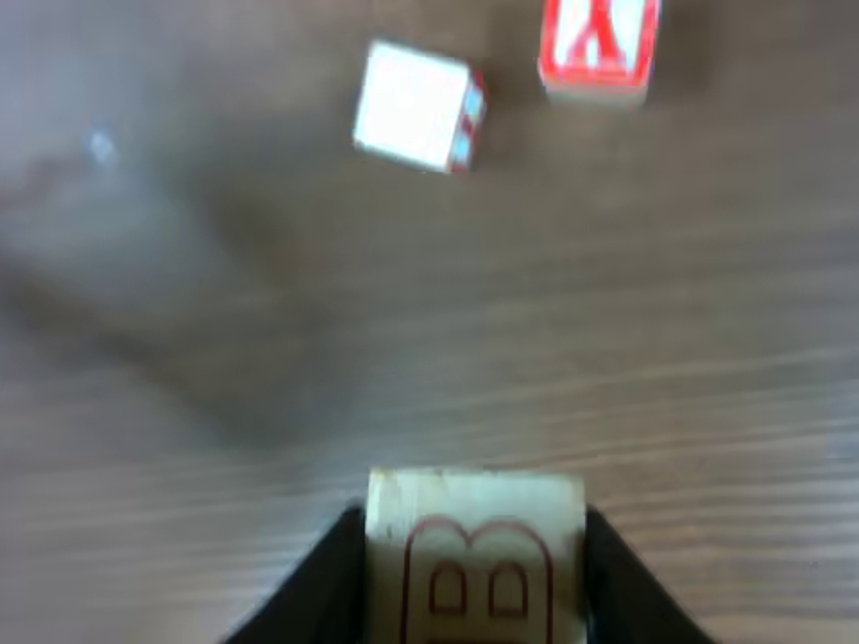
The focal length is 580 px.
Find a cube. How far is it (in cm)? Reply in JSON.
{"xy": [421, 108], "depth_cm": 17.5}
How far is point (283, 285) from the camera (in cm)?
23.1
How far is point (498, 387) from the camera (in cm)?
22.3
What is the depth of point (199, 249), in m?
0.235
